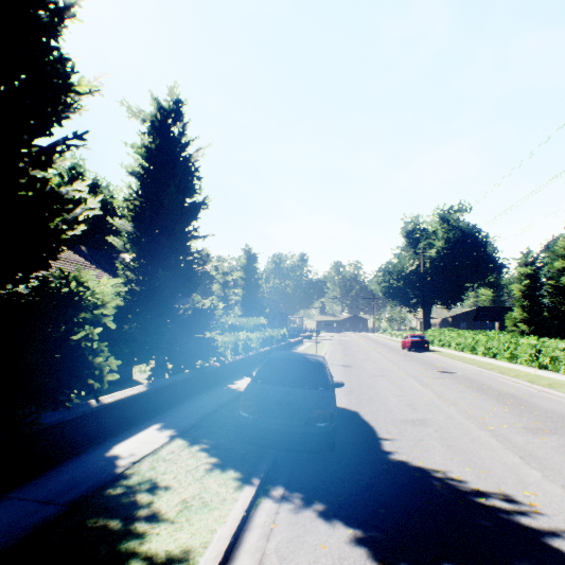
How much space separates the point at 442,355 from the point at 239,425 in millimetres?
25586

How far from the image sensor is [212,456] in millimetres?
5618

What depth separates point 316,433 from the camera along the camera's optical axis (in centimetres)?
569

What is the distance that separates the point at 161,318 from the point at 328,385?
22.9 ft

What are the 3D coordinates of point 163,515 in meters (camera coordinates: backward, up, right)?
(-3.80, -2.78, -1.41)

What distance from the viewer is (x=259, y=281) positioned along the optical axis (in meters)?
58.8

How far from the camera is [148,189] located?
11593 millimetres

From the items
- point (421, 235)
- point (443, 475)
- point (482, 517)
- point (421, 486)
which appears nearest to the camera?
point (482, 517)

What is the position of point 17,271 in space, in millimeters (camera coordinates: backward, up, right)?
(-6037, 173, -4877)

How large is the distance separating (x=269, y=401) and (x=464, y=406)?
23.7 feet

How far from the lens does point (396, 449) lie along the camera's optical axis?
21.3 ft

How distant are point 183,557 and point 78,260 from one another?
12.7 metres

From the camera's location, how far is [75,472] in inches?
191

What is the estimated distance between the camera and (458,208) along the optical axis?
60317 millimetres

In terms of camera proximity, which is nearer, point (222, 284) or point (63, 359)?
point (63, 359)

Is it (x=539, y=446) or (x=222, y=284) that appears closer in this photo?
(x=539, y=446)

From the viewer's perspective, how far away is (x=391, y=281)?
206ft

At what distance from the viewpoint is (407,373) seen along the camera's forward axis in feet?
56.5

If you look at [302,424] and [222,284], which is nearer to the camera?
[302,424]

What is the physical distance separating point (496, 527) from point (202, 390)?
898 cm

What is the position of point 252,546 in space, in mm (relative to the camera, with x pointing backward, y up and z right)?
(-3491, -2869, -327)

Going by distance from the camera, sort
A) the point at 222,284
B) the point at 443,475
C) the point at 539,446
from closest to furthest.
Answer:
1. the point at 443,475
2. the point at 539,446
3. the point at 222,284

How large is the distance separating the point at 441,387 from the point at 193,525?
12.3m
